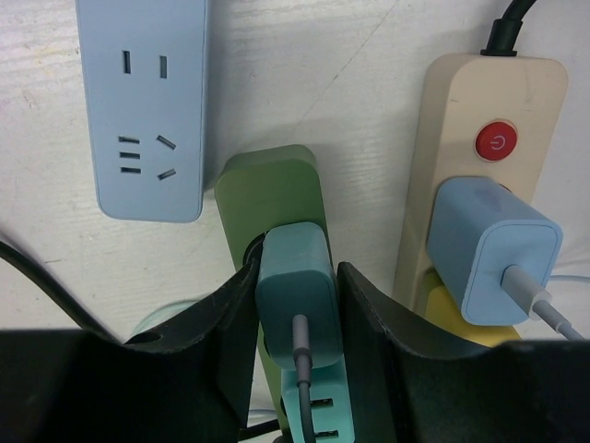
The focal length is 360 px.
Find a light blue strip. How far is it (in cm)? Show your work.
Position in the image: (147, 101)
Opposite edges: (87, 111), (205, 111)
Size in pixels = 205 - 87 = 118 px
True size ≈ 4.4 cm
Distance from the camera = focal length * true size / size in pixels = 360 * 4.4 / 118 = 13.4 cm
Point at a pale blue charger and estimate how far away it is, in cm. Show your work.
Position in the image: (493, 245)
Opposite edges: (455, 300), (515, 197)
Size in pixels = sqrt((515 - 455)^2 + (300 - 197)^2) = 119 px
True size ≈ 4.2 cm
Distance from the camera = focal length * true size / size in pixels = 360 * 4.2 / 119 = 12.7 cm
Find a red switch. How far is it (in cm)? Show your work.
Position in the image: (496, 143)
Opposite edges: (475, 140), (516, 140)
Size in pixels = 516 - 475 = 41 px
True size ≈ 1.6 cm
Distance from the camera = focal length * true size / size in pixels = 360 * 1.6 / 41 = 14.0 cm
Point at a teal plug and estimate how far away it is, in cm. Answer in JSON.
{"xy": [293, 277], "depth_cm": 12.2}
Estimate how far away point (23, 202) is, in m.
0.187
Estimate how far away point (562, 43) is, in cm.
15.6
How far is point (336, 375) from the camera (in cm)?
14.9
